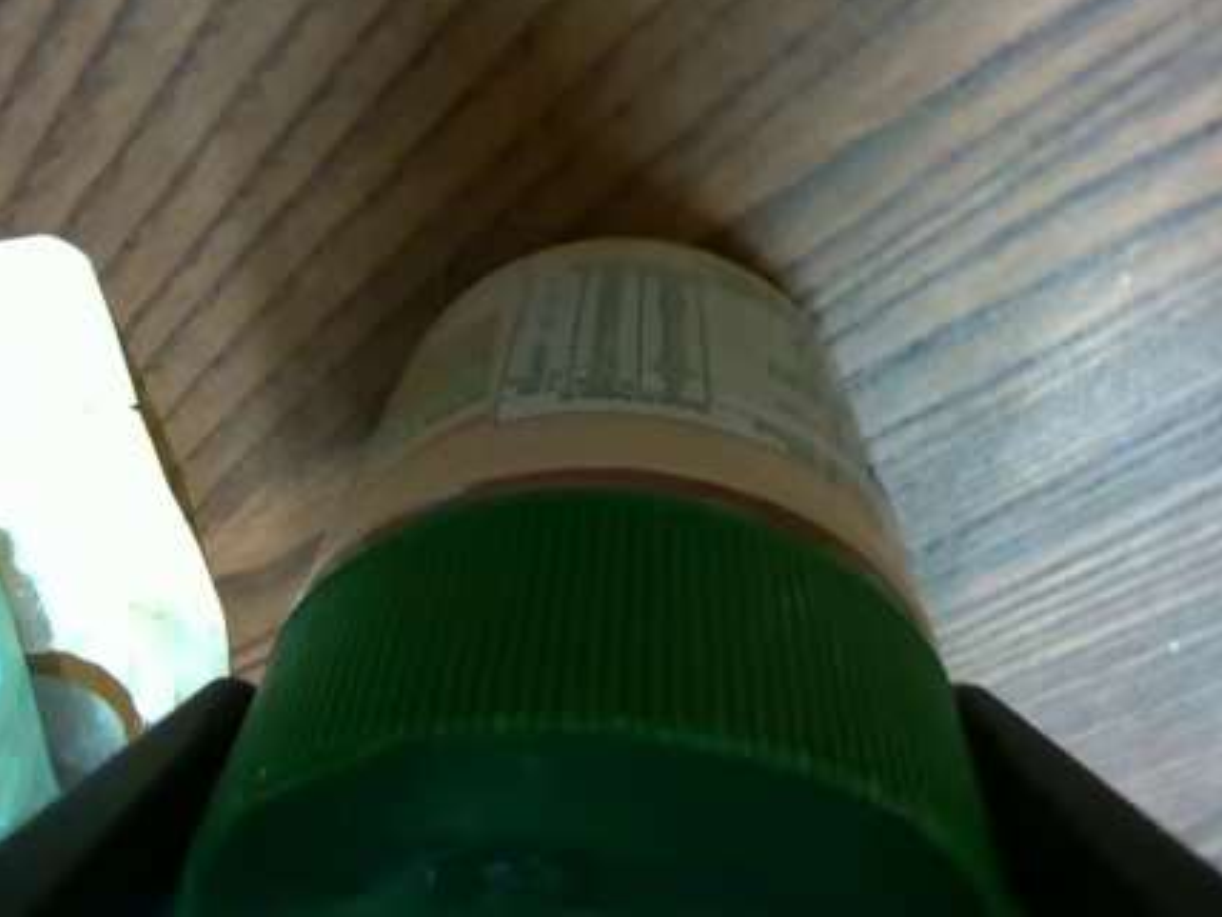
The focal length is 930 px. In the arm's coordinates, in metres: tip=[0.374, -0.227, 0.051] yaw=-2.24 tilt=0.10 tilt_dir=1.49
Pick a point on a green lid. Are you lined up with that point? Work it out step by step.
Green lid: pixel (601, 715)
Spot straight below the gripper: (612, 443)
Gap right in the image ≈ 0.003 m
Gap up in the image ≈ 0.030 m (measured in the arm's xy plane; from this camera angle, the point appears below the landing spot)
Image right, in the arm's axes = (cos(yaw), sin(yaw)) = (cos(-2.24), sin(-2.24)) = (-0.620, -0.784)
Image up, in the arm's axes = (-sin(yaw), cos(yaw)) = (0.784, -0.620)
Move = gap right × image right + gap up × image up = 0.003 × (-0.620, -0.784) + 0.030 × (0.784, -0.620) = (0.022, -0.021) m
Goal = tip + move = (0.374, -0.227) + (0.022, -0.021) = (0.396, -0.248) m
Length of the move = √(0.022² + (-0.021)²) = 0.030 m
Lined up (within 0.02 m)? 0.030 ≥ 0.02, so no
